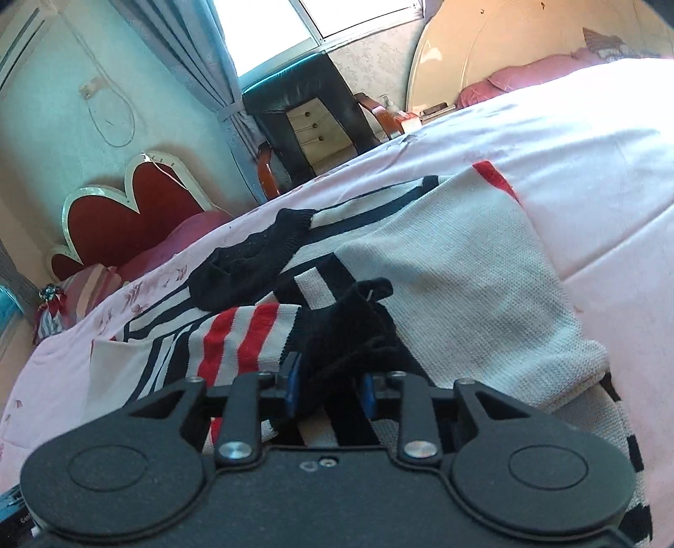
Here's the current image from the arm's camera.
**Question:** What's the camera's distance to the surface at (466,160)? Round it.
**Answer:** approx. 26 cm

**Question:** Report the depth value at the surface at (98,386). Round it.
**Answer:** approx. 28 cm

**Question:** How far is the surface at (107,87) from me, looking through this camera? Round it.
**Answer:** approx. 108 cm

